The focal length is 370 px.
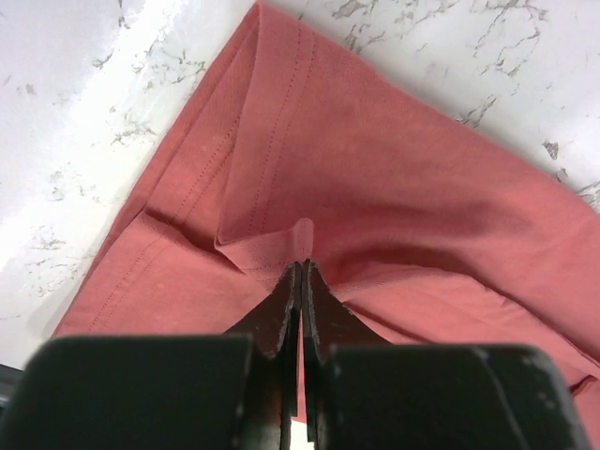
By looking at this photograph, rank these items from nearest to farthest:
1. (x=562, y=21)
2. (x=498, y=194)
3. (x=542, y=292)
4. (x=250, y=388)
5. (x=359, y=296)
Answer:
1. (x=250, y=388)
2. (x=562, y=21)
3. (x=498, y=194)
4. (x=359, y=296)
5. (x=542, y=292)

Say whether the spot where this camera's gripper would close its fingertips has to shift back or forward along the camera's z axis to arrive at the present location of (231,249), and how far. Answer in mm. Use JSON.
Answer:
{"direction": "forward", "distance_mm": 30}

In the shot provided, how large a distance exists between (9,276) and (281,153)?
15.6 cm

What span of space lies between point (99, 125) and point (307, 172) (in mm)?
93

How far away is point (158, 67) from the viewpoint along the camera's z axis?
0.145m

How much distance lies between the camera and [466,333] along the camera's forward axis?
25.9 centimetres

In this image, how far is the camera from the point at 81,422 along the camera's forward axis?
0.097ft

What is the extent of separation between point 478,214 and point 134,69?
17.9cm

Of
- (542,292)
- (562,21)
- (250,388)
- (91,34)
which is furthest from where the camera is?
(542,292)

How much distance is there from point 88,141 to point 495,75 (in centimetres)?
18.4

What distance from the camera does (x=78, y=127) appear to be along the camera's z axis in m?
0.154

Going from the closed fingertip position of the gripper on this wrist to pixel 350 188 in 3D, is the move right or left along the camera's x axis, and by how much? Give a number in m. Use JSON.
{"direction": "right", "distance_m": 0.024}

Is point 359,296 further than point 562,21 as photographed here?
Yes

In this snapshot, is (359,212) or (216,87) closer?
(216,87)

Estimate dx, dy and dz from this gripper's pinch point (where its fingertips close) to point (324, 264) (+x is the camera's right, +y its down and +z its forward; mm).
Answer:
(12, 2, 48)

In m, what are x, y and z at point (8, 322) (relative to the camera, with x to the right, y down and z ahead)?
(-0.167, 0.054, 0.205)

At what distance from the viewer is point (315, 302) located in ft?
0.334

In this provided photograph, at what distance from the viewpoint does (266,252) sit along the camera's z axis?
179mm

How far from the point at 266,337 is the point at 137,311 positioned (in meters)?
0.158

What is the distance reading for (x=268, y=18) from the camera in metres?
0.131

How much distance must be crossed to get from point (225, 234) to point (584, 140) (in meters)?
0.195

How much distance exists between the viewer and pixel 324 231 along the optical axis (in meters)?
0.193

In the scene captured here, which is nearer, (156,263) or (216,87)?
(216,87)

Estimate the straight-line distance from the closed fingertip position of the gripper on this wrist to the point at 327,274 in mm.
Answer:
54

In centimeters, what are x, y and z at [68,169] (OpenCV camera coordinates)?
(-10.6, -2.6, 16.3)

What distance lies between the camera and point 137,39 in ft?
0.457

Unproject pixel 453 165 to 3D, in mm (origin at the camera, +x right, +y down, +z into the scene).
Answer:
(73, -30, 182)
